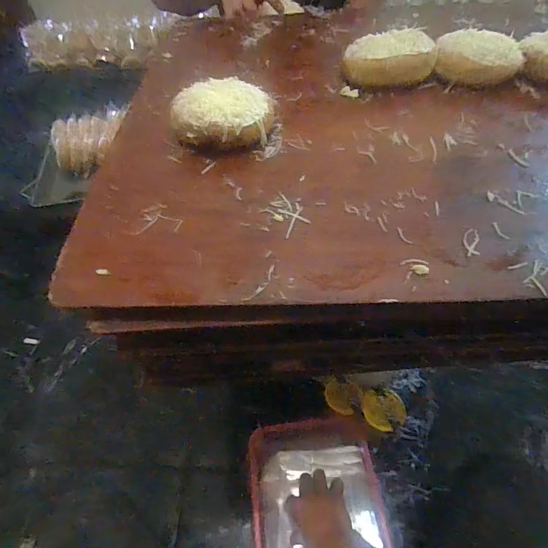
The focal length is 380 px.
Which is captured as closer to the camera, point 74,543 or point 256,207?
point 256,207

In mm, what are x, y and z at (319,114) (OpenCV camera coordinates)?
(50, -173, 417)

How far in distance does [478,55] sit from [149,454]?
805 mm

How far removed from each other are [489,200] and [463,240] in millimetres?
57

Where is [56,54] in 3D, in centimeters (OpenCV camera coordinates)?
(-96.8, -97.9, 170.9)

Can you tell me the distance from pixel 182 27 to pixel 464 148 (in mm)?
496

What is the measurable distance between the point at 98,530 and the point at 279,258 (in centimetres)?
69.1

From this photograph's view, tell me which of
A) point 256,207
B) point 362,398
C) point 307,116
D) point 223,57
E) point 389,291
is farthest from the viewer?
point 362,398

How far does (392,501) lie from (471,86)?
63.4cm

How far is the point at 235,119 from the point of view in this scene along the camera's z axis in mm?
354

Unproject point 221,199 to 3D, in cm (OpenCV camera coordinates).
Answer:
(-4.6, -6.5, 33.6)

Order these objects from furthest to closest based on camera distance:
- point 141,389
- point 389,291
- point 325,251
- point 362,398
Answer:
point 141,389
point 362,398
point 325,251
point 389,291

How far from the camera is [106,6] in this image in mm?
1886

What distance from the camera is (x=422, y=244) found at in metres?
0.29

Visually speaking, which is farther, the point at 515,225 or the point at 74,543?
the point at 74,543

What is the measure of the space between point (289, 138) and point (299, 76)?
0.14m

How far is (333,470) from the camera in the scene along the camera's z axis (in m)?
0.62

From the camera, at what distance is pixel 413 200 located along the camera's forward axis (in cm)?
32.4

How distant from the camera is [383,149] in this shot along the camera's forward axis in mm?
372

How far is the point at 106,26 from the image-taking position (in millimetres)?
1725

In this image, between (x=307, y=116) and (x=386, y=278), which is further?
(x=307, y=116)

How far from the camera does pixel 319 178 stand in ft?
1.15

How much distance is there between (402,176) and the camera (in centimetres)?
34.4
